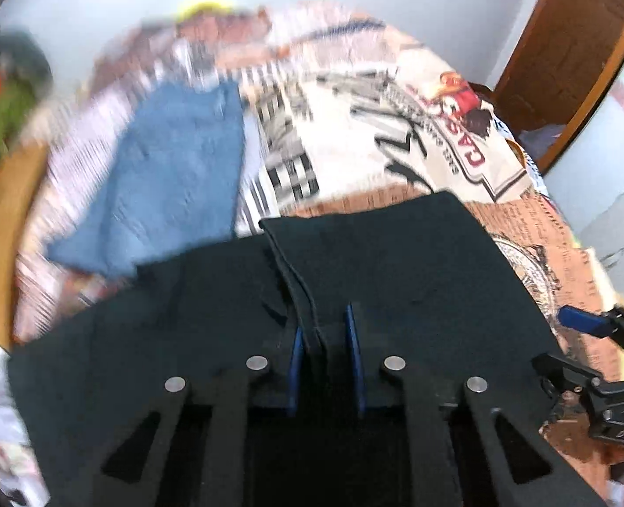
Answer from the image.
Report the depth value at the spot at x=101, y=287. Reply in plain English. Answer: In this image, the depth of the spot at x=101, y=287 is roughly 21.4 centimeters.
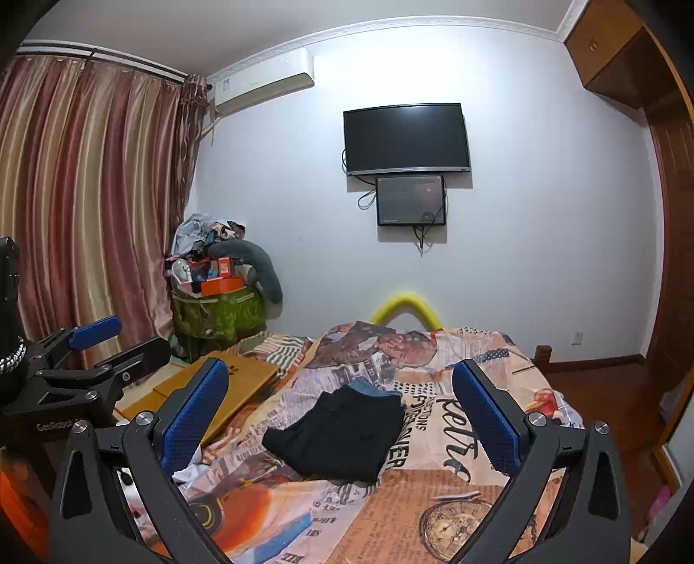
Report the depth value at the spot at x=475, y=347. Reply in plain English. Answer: In this image, the depth of the spot at x=475, y=347 is roughly 73.9 centimeters.
